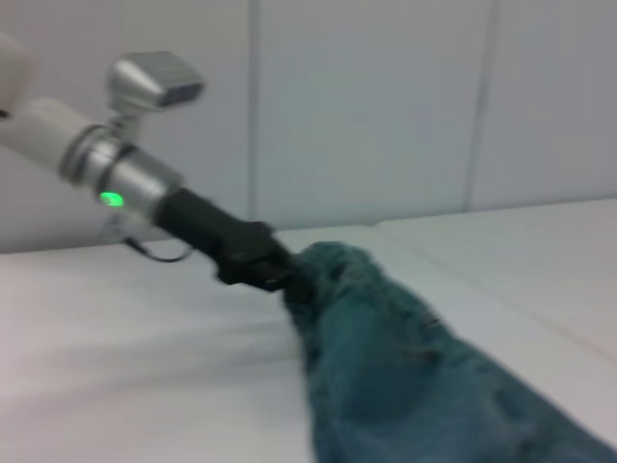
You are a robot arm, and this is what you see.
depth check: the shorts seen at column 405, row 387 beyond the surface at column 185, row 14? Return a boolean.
False
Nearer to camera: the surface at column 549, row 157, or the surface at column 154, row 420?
The surface at column 154, row 420
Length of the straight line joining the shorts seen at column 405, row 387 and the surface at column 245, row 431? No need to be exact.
About 0.12 m
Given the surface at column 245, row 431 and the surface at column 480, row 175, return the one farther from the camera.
The surface at column 480, row 175
